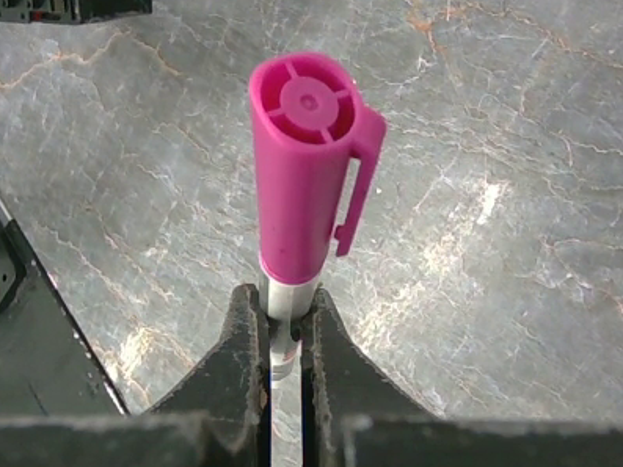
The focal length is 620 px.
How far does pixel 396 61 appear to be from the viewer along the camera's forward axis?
0.321m

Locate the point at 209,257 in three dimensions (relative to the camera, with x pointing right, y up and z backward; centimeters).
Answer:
(-6.2, -1.5, -37.4)

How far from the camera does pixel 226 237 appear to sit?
36.9cm

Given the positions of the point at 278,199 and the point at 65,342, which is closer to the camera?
the point at 278,199

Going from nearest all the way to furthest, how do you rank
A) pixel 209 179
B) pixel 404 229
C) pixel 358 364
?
pixel 358 364 → pixel 404 229 → pixel 209 179

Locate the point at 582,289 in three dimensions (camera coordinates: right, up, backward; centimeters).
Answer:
(11.6, -2.4, -26.5)

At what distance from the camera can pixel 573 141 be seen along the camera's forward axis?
27.2 cm

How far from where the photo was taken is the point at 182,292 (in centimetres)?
38.3

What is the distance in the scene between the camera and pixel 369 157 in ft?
0.232

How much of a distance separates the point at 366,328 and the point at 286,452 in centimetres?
8.4

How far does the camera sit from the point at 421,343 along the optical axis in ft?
0.983

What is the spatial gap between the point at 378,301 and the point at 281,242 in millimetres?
231

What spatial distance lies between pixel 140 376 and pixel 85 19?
0.726 ft

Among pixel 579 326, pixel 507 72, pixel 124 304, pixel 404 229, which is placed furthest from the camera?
pixel 124 304

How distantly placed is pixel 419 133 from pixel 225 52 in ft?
0.478

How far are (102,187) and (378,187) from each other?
0.215 metres

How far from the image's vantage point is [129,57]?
430 mm

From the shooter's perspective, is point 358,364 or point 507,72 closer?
point 358,364

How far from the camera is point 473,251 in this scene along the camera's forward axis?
0.954ft

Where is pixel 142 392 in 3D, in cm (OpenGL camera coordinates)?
(-11.0, -10.3, -39.4)

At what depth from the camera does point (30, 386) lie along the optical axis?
0.449 metres

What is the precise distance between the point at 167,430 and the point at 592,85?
28.0 centimetres

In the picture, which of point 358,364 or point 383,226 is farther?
point 383,226
